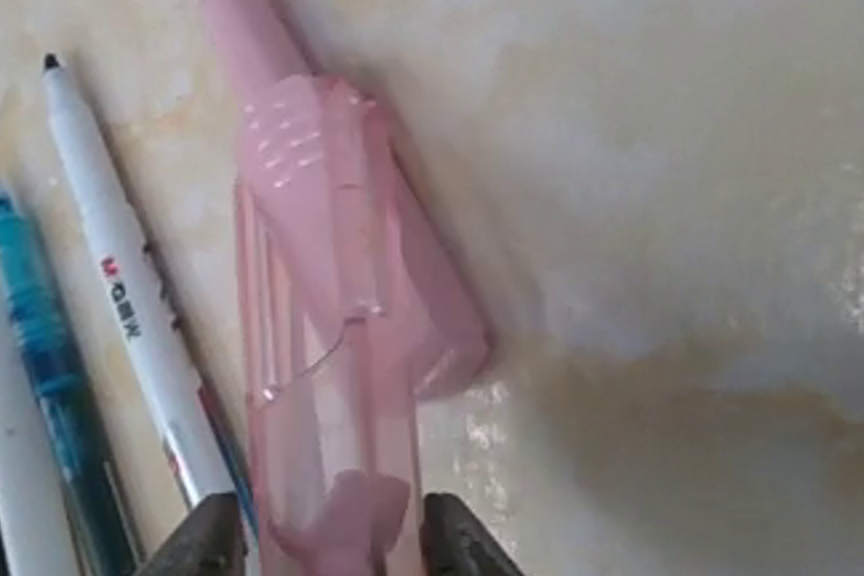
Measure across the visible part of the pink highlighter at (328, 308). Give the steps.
Physical size ≈ 3.1 cm
Edges: (245, 319), (467, 292)
Size in the image = √((467 - 245)² + (319 - 292)²) = 224 px
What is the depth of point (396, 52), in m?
0.165
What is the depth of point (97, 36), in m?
0.207
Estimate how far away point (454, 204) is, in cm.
16.2
